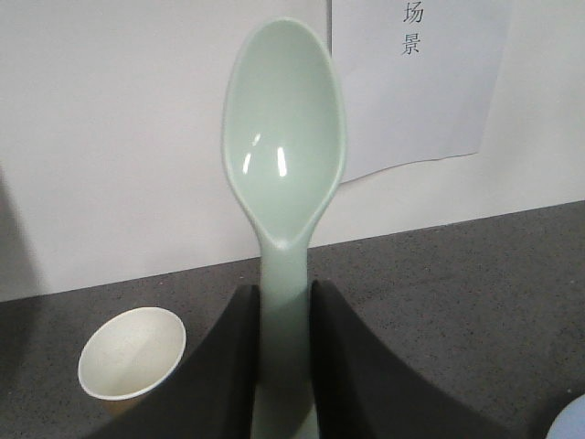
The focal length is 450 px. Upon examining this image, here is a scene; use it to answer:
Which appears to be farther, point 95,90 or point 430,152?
point 430,152

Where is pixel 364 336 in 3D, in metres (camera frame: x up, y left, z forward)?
(-0.027, -0.016, 0.089)

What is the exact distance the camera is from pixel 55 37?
45.6cm

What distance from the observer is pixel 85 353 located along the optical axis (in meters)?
0.380

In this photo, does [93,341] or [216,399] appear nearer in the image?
[216,399]

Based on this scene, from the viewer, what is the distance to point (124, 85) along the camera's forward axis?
1.608 feet

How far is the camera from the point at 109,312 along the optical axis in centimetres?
59.8

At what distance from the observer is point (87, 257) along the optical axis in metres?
0.614

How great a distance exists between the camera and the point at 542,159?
61.9cm

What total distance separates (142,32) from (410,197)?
39.7cm

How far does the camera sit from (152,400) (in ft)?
0.223

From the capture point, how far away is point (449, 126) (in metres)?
0.563

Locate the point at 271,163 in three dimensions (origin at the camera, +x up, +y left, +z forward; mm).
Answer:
(10, 3, 126)

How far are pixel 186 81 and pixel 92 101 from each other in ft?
0.343

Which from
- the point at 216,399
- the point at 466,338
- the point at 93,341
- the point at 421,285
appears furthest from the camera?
the point at 421,285

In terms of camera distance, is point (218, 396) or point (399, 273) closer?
point (218, 396)

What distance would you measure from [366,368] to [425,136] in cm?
52.7

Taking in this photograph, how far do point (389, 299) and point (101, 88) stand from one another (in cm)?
41.3

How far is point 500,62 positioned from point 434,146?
0.120 m

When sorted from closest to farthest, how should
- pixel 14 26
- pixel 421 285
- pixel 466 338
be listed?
pixel 14 26
pixel 466 338
pixel 421 285

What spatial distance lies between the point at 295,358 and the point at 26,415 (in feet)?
1.664

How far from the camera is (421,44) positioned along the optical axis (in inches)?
19.46

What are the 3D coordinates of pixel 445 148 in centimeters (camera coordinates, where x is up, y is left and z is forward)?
(6.7, -21.2, 58.4)
